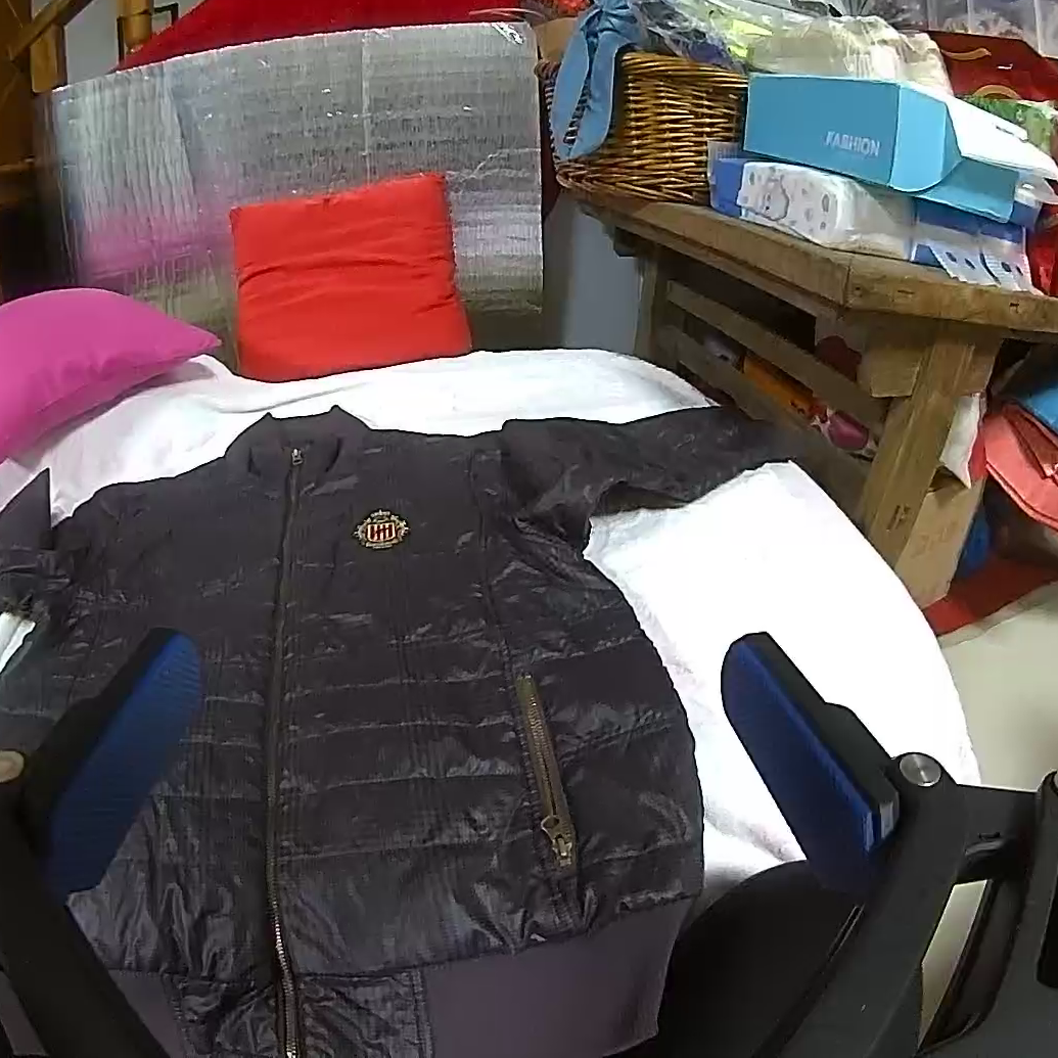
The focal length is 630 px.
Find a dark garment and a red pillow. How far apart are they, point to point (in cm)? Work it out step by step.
Dark garment: pixel (429, 792), depth ≈ 32.2 cm
Red pillow: pixel (350, 275), depth ≈ 104.6 cm
Gap across the image ≈ 52.3 cm
Depth gap = 104.6 - 32.2 = 72.4 cm
Distance = sqrt(gap across the image^2 + depth gap^2) = sqrt(52.3^2 + 72.4^2) = 89.3 cm
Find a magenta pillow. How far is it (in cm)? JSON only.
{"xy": [43, 359], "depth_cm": 65.5}
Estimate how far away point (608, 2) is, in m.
0.681
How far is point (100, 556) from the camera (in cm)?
52.7
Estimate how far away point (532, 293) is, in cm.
124.6
